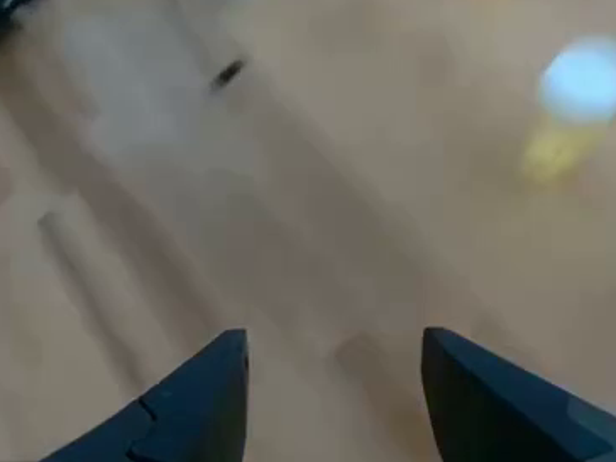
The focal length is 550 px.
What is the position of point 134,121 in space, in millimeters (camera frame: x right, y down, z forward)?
(-152, -96, 479)

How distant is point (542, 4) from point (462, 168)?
9.3 centimetres

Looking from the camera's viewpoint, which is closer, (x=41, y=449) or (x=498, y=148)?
(x=498, y=148)

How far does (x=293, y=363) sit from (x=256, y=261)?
8.2cm

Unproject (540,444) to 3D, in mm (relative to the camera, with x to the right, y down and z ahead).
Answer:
(28, 25, 65)

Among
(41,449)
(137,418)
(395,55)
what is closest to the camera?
(137,418)

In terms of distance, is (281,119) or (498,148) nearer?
(498,148)

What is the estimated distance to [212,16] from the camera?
0.498 m

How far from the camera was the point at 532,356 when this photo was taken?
8.87 inches

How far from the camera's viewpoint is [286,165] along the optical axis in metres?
0.436

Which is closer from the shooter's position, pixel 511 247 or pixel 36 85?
pixel 511 247

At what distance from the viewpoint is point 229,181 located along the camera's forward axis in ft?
1.449

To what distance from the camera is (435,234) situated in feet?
0.814

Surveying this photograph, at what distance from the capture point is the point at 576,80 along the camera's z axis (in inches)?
7.63

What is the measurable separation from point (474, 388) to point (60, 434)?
1.324 ft

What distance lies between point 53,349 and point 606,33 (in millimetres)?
420

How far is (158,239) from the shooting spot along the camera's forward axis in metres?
0.437

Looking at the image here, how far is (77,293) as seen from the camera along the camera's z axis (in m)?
0.436

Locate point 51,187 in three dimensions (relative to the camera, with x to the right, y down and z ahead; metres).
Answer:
(-0.224, -0.038, 0.473)

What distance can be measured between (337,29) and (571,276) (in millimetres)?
166

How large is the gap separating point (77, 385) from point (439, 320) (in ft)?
0.904

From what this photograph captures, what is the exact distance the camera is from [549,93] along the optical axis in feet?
0.647

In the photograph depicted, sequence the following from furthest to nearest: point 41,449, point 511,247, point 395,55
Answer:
point 41,449
point 395,55
point 511,247
